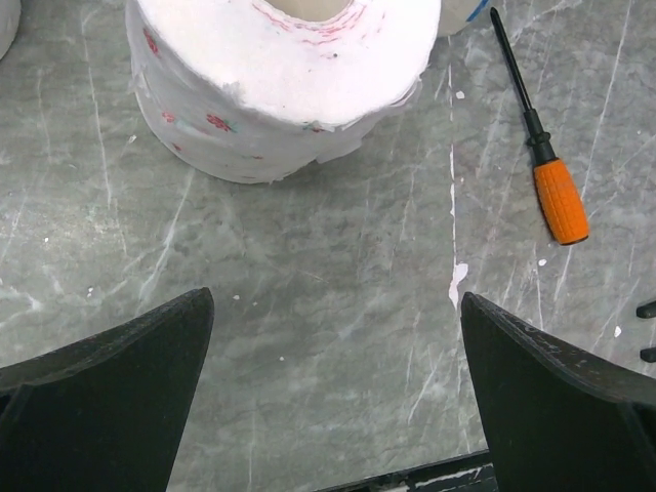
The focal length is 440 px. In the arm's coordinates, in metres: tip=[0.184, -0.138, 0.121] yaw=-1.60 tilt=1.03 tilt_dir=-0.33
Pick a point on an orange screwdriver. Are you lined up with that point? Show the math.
Orange screwdriver: at (564, 212)
Spot straight below the gripper: (252, 291)
Offset right in the picture ≈ 0.222 m
Offset up in the picture ≈ 0.060 m
Picture right, in the arm's axes = (cos(yaw), sin(yaw)) = (cos(-1.60), sin(-1.60)) = (-0.029, -1.000)
Picture up, in the arm's axes = (-sin(yaw), cos(yaw)) = (1.000, -0.029)
Move = offset right × picture right + offset up × picture up = 0.222 × (-0.029, -1.000) + 0.060 × (1.000, -0.029) = (0.054, -0.224) m
Target = tip + move = (0.184, -0.138) + (0.054, -0.224) = (0.238, -0.362) m
Distance to move = √(0.054² + (-0.224)²) = 0.230 m
Lined up (within 0.02 m)? 0.230 ≥ 0.02, so no
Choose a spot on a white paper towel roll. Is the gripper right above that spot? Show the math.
White paper towel roll: at (269, 87)
Spot straight below the gripper: (252, 291)
Offset right in the picture ≈ -0.026 m (as if seen from straight overhead; perspective puts the point's pixel right of the landing spot)
Offset up in the picture ≈ 0.067 m
Picture right, in the arm's axes = (cos(yaw), sin(yaw)) = (cos(-1.60), sin(-1.60)) = (-0.029, -1.000)
Picture up, in the arm's axes = (-sin(yaw), cos(yaw)) = (1.000, -0.029)
Move = offset right × picture right + offset up × picture up = -0.026 × (-0.029, -1.000) + 0.067 × (1.000, -0.029) = (0.068, 0.024) m
Target = tip + move = (0.184, -0.138) + (0.068, 0.024) = (0.252, -0.114) m
Distance to move = √(0.068² + 0.024²) = 0.072 m
Lined up (within 0.02 m)? 0.072 ≥ 0.02, so no
